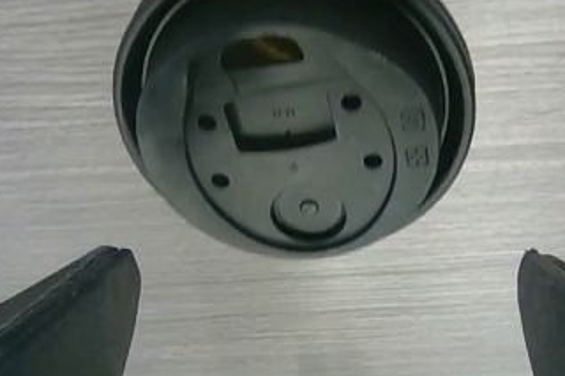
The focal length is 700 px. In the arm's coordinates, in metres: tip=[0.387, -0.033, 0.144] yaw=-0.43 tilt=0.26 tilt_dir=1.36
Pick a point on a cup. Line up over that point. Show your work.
Cup: pixel (292, 94)
Going straight down, the gripper lands at: (333, 187)
Error right in the image ~ -0.009 m
Error up in the image ~ 0.025 m
Image right, in the arm's axes = (cos(yaw), sin(yaw)) = (cos(-0.43), sin(-0.43)) = (0.909, -0.417)
Image up, in the arm's axes = (-sin(yaw), cos(yaw)) = (0.417, 0.909)
Move = error right * image right + error up * image up = -0.009 * (0.909, -0.417) + 0.025 * (0.417, 0.909) = (0.002, 0.026) m
New position = tip + move = (0.387, -0.033) + (0.002, 0.026) = (0.389, -0.007) m
Distance to move = sqrt(0.002**2 + 0.026**2) = 0.026 m
Lined up already (within 0.02 m)? 0.026 >= 0.02, so no
